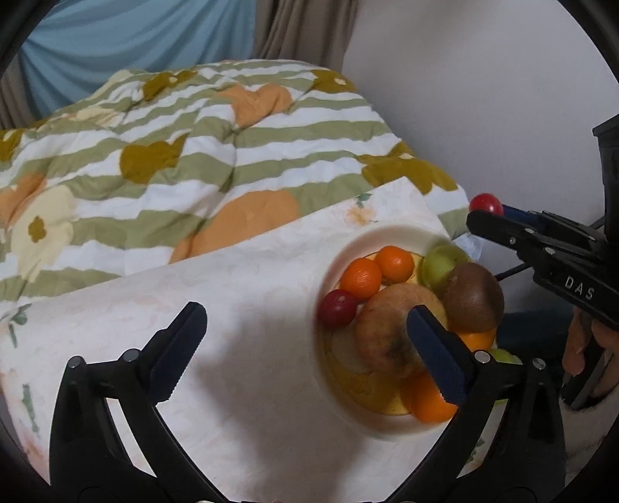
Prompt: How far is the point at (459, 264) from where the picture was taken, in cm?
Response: 16.3 cm

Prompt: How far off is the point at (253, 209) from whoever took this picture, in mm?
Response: 406 mm

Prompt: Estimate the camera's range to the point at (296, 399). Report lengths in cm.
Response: 15.8 cm

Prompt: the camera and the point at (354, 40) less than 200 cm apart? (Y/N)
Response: Y

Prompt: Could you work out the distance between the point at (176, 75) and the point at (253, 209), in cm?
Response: 77.7 cm

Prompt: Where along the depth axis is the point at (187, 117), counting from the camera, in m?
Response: 0.539 m

